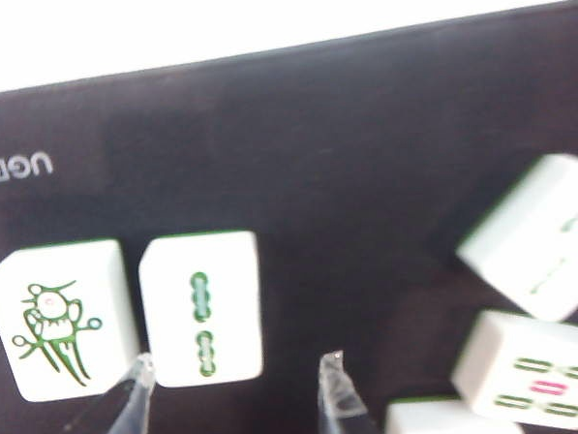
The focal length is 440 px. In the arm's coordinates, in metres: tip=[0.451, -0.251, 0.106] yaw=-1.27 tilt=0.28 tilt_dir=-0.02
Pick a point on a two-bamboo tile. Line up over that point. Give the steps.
Two-bamboo tile: at (201, 304)
Spot straight below the gripper: (234, 302)
Offset right in the picture ≈ -0.010 m
Offset up in the picture ≈ -0.001 m
Picture right, in the arm's axes = (cos(yaw), sin(yaw)) = (cos(-1.27), sin(-1.27)) = (0.296, -0.955)
Picture up, in the arm's axes = (-sin(yaw), cos(yaw)) = (0.955, 0.296)
Move = offset right × picture right + offset up × picture up = -0.010 × (0.296, -0.955) + (-0.001) × (0.955, 0.296) = (-0.004, 0.009) m
New position = tip + move = (0.451, -0.251) + (-0.004, 0.009) = (0.447, -0.242) m
Length of the move = √((-0.004)² + 0.009²) = 0.010 m
Lined up before moving (within 0.02 m)? 0.010 < 0.02, so yes
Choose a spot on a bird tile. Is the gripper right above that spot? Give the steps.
Bird tile: at (60, 313)
Spot straight below the gripper: (234, 302)
Offset right in the picture ≈ -0.049 m
Offset up in the picture ≈ -0.004 m
Picture right, in the arm's axes = (cos(yaw), sin(yaw)) = (cos(-1.27), sin(-1.27)) = (0.296, -0.955)
Picture up, in the arm's axes = (-sin(yaw), cos(yaw)) = (0.955, 0.296)
Move = offset right × picture right + offset up × picture up = -0.049 × (0.296, -0.955) + (-0.004) × (0.955, 0.296) = (-0.018, 0.046) m
New position = tip + move = (0.451, -0.251) + (-0.018, 0.046) = (0.433, -0.205) m
Length of the move = √((-0.018)² + 0.046²) = 0.049 m
Lined up (within 0.02 m)? 0.049 ≥ 0.02, so no
